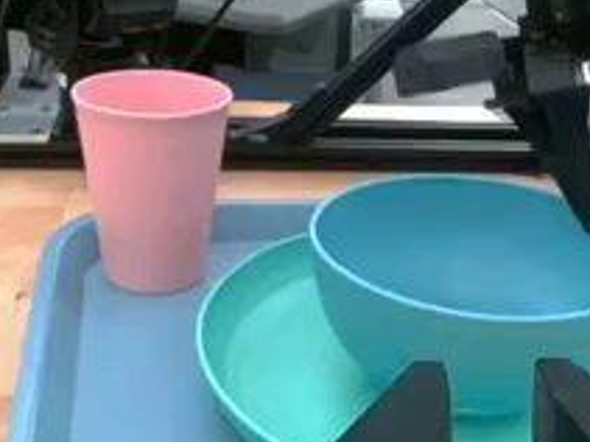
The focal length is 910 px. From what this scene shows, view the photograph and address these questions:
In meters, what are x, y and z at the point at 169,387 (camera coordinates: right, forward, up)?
(-0.058, 0.436, -0.079)

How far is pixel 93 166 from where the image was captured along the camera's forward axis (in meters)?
0.493

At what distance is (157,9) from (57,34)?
0.246 feet

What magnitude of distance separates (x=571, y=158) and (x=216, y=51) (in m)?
0.607

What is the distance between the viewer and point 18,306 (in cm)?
50.7

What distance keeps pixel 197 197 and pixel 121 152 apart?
4.8 cm

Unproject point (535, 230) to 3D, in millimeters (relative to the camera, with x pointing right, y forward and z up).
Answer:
(126, 463, -5)

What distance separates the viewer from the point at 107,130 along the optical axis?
0.471 m

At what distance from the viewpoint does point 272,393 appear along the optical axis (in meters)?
0.417

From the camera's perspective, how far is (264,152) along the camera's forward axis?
2.310 feet

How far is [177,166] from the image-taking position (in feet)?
1.576

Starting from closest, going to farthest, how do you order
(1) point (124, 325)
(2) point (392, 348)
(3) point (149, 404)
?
(2) point (392, 348)
(3) point (149, 404)
(1) point (124, 325)

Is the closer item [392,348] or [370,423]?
[370,423]

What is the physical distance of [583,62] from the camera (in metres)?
0.378

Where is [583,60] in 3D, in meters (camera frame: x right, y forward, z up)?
(0.124, 0.377, 0.069)

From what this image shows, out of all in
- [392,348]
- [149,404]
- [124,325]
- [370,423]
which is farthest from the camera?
[124,325]

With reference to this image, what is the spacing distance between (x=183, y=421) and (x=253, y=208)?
0.193m

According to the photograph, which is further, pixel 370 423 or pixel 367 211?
pixel 367 211

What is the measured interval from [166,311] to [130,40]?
26.7cm

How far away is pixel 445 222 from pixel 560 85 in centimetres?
11.9

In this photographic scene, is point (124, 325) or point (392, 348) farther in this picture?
point (124, 325)

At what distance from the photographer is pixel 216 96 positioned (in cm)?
51.7

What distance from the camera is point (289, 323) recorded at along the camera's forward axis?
47.0 cm
